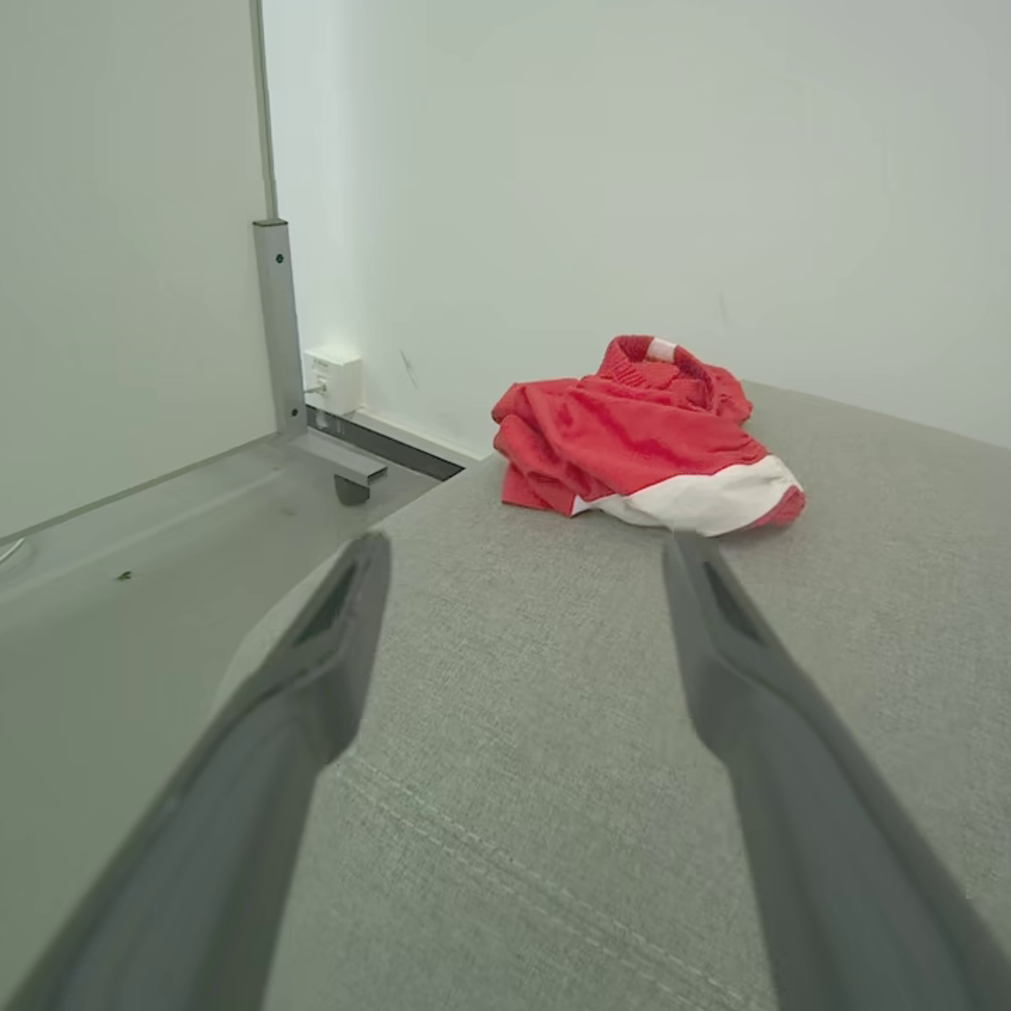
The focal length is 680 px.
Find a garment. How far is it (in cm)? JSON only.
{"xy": [625, 444], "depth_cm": 35.9}
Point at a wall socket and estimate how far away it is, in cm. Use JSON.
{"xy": [332, 362], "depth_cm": 104.6}
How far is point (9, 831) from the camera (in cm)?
53.3
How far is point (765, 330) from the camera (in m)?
0.723
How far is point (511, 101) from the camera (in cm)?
78.1
